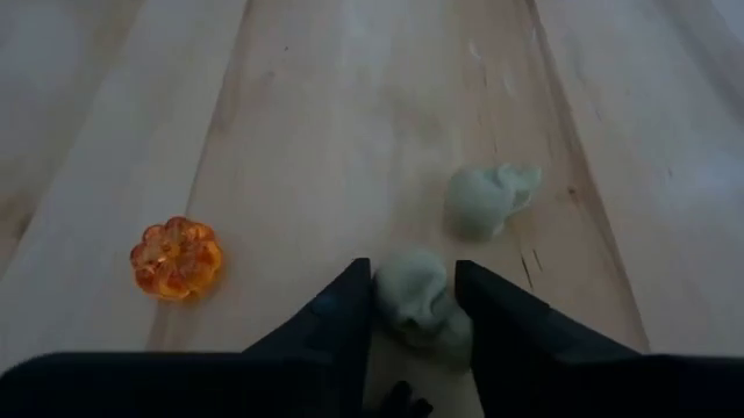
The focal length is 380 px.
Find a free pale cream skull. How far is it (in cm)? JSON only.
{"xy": [491, 199], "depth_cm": 10.5}
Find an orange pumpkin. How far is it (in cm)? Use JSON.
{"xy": [176, 258], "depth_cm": 9.8}
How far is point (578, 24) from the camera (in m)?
0.163
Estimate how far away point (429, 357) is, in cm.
9.7
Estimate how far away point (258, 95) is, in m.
0.133
